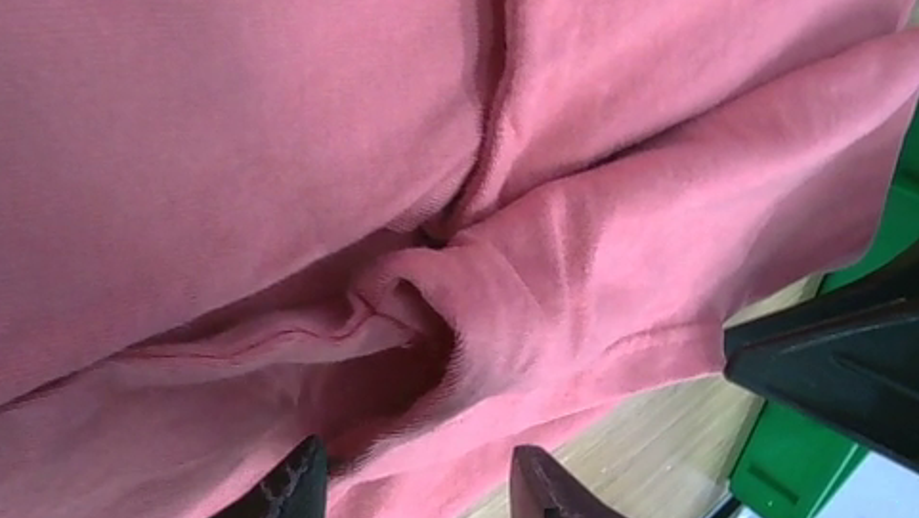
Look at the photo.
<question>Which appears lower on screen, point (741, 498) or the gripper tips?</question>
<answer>point (741, 498)</answer>
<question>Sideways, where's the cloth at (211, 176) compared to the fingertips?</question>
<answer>left: 29 millimetres</answer>
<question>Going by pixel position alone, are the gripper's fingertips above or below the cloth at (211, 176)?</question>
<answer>below</answer>
